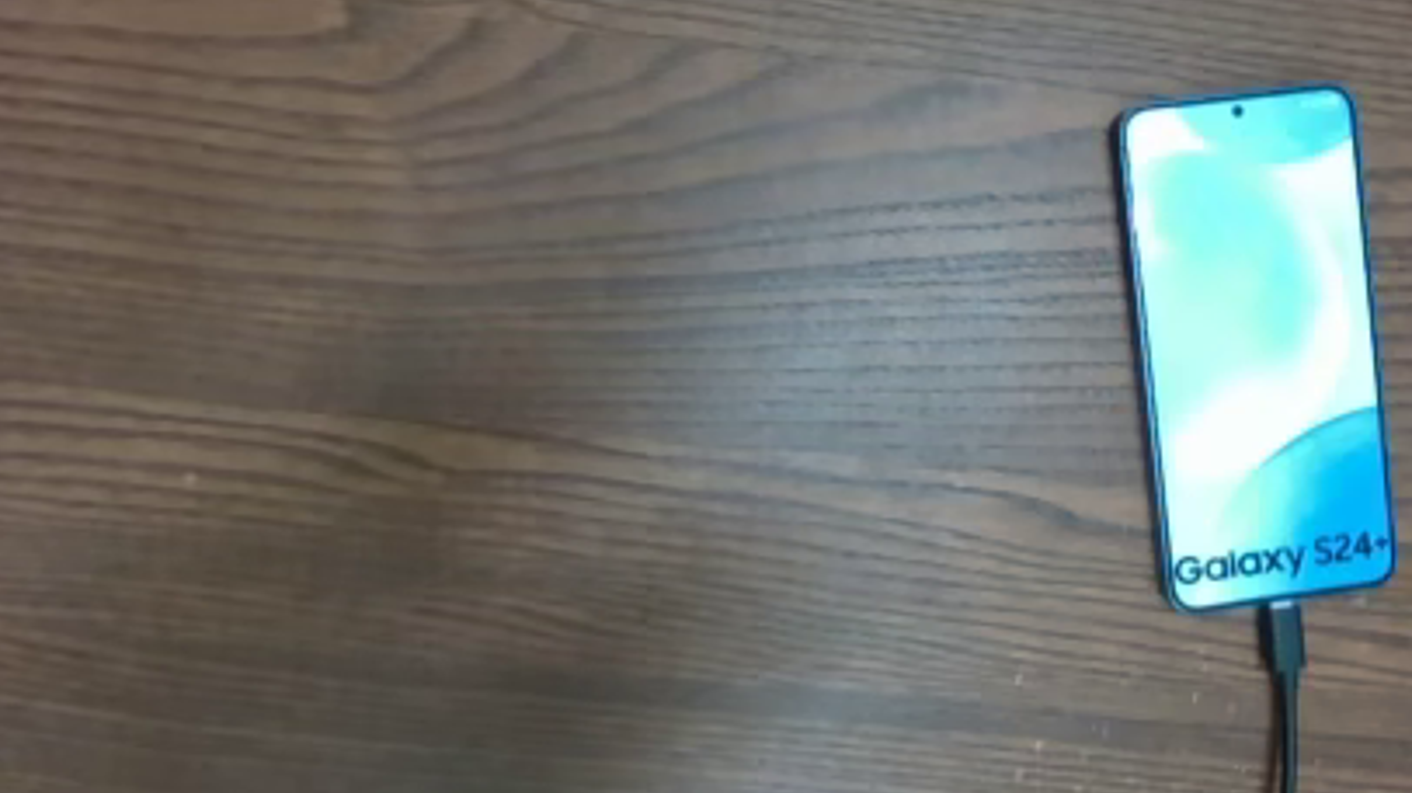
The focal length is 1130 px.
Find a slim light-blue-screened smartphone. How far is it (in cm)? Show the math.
Location: (1239, 165)
Opposite edges: (1233, 99), (1284, 597)
Apparent span = sqrt((1284 - 1233)^2 + (597 - 99)^2) = 501 px
Real span: about 15.5 cm
Distance from the camera = focal length * real span / apparent span = 1130 * 15.5 / 501 = 35.0 cm
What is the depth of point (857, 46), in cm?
34.2
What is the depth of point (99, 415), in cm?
33.3
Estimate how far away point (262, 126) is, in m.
0.330
